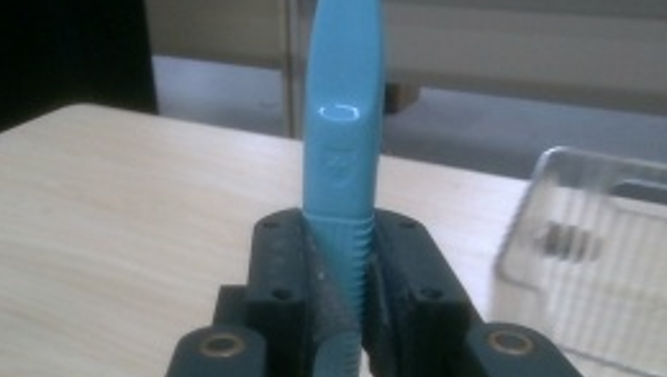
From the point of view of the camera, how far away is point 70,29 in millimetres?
1404

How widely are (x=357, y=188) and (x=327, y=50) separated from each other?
0.02 m

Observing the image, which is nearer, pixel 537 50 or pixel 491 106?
pixel 537 50

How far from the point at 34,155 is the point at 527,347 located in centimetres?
55.6

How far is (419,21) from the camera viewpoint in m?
1.57

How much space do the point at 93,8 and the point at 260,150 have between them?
1098 millimetres

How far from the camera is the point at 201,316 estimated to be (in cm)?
32.1

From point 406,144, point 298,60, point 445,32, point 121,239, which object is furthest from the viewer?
point 406,144

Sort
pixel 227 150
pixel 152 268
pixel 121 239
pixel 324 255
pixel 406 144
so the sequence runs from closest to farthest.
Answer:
pixel 324 255
pixel 152 268
pixel 121 239
pixel 227 150
pixel 406 144

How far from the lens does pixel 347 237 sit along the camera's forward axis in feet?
0.27

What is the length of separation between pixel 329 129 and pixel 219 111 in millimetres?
2411

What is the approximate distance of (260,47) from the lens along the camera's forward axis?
1790mm

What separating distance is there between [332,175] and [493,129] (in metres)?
2.21

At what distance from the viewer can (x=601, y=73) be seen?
1.46 metres

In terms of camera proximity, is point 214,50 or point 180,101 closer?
point 214,50

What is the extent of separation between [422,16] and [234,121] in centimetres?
99.1

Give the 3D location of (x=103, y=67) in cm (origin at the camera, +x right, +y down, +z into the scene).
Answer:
(-62.1, -32.6, 147.5)

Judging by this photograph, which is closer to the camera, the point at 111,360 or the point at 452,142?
the point at 111,360

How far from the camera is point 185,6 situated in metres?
1.83

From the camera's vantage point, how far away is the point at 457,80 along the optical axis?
5.272ft

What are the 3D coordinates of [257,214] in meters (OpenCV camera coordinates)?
(-0.059, 0.020, 0.425)

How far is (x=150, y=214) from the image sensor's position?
1.392 ft

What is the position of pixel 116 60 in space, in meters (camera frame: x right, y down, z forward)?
(-0.581, -0.344, 1.464)
